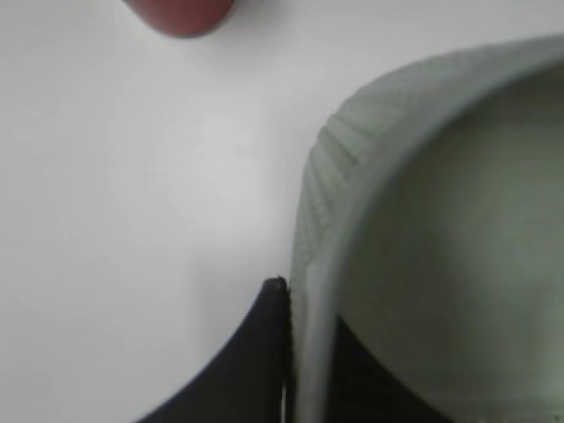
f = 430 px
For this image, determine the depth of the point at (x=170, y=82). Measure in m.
~0.211 meters
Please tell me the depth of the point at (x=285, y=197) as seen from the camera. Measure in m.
~0.209 meters
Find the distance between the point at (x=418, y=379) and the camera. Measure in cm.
~17.8 centimeters
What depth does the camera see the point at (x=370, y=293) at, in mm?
~167 millimeters
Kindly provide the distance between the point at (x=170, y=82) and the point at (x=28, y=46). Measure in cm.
~7.2 centimeters
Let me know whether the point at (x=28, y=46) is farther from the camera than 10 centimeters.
Yes
